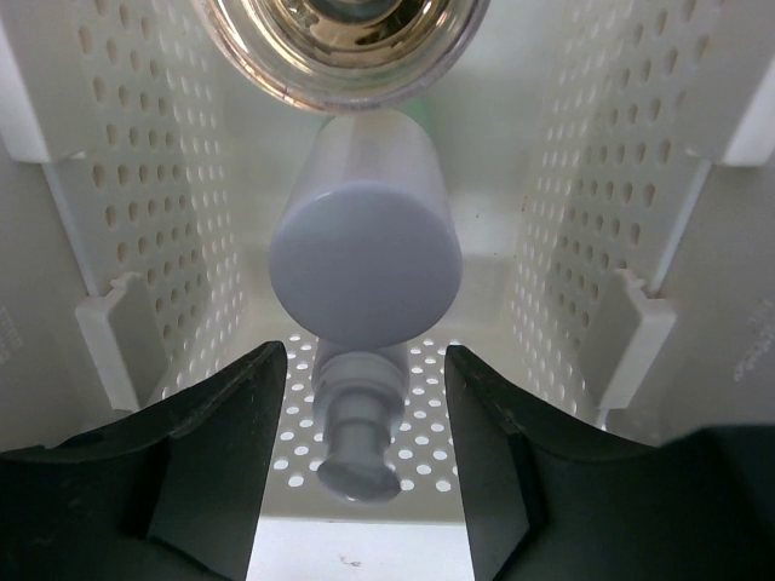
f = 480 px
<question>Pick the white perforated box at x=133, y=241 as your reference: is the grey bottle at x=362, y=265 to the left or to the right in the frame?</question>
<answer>right</answer>
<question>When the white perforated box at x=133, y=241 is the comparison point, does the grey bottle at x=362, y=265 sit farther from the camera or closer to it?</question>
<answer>closer</answer>
